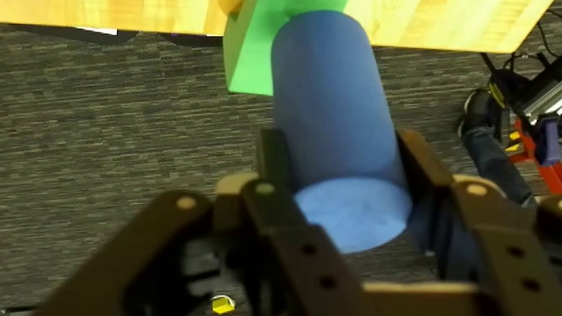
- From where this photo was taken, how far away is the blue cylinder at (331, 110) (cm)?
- 15.7 cm.
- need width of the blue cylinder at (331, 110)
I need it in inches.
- I'd estimate 1.3 in.
